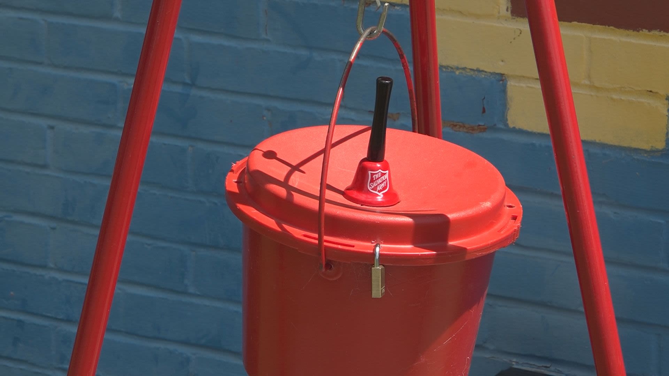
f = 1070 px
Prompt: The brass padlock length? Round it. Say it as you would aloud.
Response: Five centimetres

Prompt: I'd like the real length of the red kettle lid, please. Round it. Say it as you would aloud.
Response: Twenty-nine centimetres

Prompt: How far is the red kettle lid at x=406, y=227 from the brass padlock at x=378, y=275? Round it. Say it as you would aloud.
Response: Five centimetres

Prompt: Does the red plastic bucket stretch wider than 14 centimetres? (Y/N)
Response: Y

